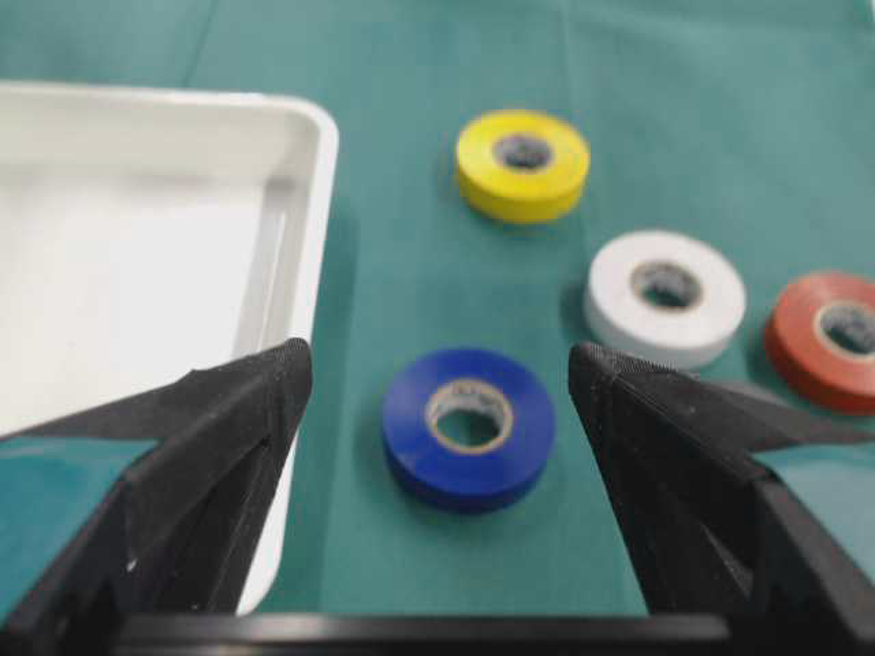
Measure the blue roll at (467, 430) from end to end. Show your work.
True size ≈ 7.2 cm
Opposite edges: (383, 430), (554, 430)
Size in pixels = 554 - 383 = 171 px
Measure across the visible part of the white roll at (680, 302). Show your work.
True size ≈ 7.4 cm
Opposite edges: (590, 272), (739, 322)
Size in pixels = √((739 - 590)² + (322 - 272)²) = 157 px
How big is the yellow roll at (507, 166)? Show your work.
True size ≈ 7.2 cm
Opposite edges: (457, 166), (588, 166)
Size in pixels = 588 - 457 = 131 px
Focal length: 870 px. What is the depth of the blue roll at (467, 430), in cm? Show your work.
Distance = focal length · true size / size in pixels = 870 · 7.2 / 171 = 36.6 cm
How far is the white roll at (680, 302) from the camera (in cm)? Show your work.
Distance = focal length · true size / size in pixels = 870 · 7.4 / 157 = 41.0 cm
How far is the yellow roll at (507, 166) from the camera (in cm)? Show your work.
Distance = focal length · true size / size in pixels = 870 · 7.2 / 131 = 47.8 cm
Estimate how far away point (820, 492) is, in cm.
8.7
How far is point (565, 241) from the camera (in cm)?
46.7
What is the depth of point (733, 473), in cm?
9.5
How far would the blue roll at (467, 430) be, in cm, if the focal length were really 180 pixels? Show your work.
Distance = focal length · true size / size in pixels = 180 · 7.2 / 171 = 7.6 cm
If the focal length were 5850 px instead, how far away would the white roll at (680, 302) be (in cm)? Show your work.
Distance = focal length · true size / size in pixels = 5850 · 7.4 / 157 = 275.7 cm
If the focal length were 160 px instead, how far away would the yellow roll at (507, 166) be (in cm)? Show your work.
Distance = focal length · true size / size in pixels = 160 · 7.2 / 131 = 8.8 cm
